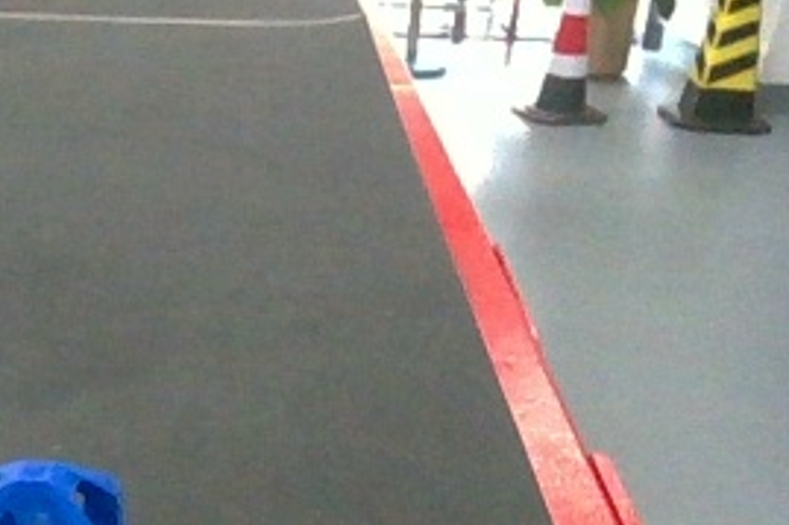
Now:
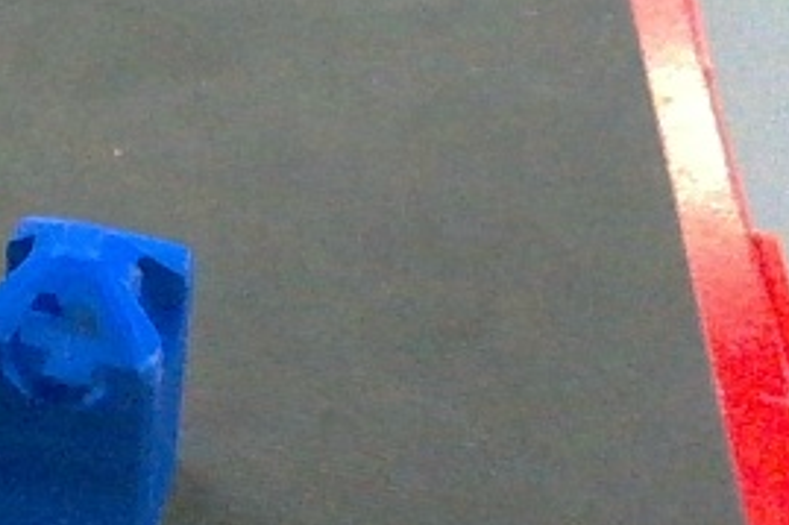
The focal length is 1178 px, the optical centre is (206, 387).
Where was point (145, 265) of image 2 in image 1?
[85, 488]
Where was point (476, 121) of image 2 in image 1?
[351, 396]
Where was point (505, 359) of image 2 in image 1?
out of view
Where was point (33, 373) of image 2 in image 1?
out of view
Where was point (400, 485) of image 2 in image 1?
out of view
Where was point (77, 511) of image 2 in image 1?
out of view
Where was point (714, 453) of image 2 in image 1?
out of view
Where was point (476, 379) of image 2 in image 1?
out of view
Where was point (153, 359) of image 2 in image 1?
out of view
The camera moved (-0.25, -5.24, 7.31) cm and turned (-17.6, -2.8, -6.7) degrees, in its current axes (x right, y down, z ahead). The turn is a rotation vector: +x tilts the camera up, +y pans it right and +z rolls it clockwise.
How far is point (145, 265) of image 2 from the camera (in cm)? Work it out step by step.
In image 1: (85, 488)
Lens distortion: small
With the camera's turn undone = (85, 488) rotated by (17.6, 2.8, 6.7) degrees = (152, 111)
Shift in y = 111 - 265 = -154 px
Pixels from centre = 111 - 387 = -276 px
Depth = (focal length * move down - pixels from centre * move ahead) / shift = (1178 * (-5.24) - (-276) * 7.31) / (-154) = (-6172.72 - (-2017.56)) / (-154) = -4155.16 / (-154) = 27.0 cm
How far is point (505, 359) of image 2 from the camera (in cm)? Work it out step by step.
In image 1: out of view, so can't triangulate
Depth by eye ~ 38.8 cm
